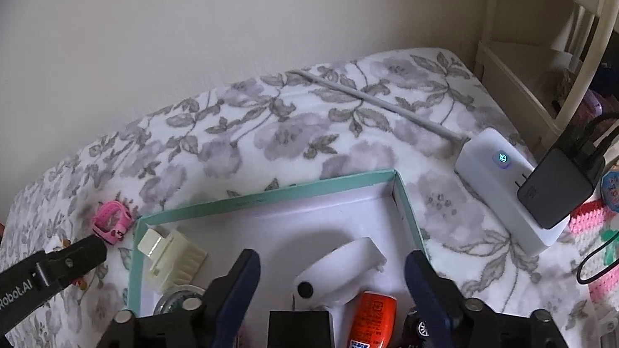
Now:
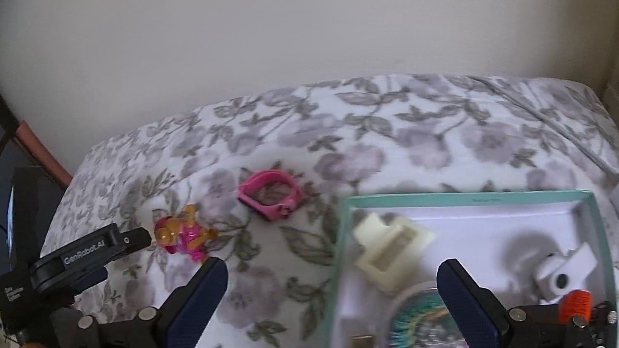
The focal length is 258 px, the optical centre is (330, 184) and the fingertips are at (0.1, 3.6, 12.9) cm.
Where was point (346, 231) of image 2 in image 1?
[136, 246]
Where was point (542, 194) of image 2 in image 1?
[323, 183]
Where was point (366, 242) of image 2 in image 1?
[150, 254]
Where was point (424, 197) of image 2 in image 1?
[190, 209]
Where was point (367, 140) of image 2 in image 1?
[176, 161]
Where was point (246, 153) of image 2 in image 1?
[102, 187]
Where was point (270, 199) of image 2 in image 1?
[112, 225]
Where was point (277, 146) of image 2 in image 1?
[120, 177]
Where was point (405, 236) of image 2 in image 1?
[173, 245]
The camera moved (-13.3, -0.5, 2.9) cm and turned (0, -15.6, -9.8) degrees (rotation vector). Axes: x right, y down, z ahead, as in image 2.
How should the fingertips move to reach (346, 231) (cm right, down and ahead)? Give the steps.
Match in image 1: (136, 246)
Lens distortion: too large to triangulate
Depth by eye ≈ 18.9 cm
Right of the camera = (x - centre x) × depth / focal length = (346 - 330) × 18.9 / 258 = 1.2 cm
Down from the camera = (y - centre y) × depth / focal length = (231 - 184) × 18.9 / 258 = 3.4 cm
From the fingertips = (right, down, depth) - fingertips = (1.2, 3.4, 18.9) - (0.1, 3.6, 12.9) = (1.1, -0.2, 6.0) cm
Would the fingertips close on that exact spot? no
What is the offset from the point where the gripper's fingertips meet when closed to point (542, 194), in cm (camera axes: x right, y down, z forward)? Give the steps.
Match in image 1: (323, 183)
Lens distortion: too large to triangulate
Depth by eye ≈ 15.8 cm
Right of the camera ≈ 17.4 cm
Down from the camera ≈ 0.8 cm
From the fingertips = (right, down, depth) - fingertips = (17.4, 0.8, 15.8) - (0.1, 3.6, 12.9) = (17.3, -2.8, 2.9) cm
Would the fingertips close on that exact spot? no
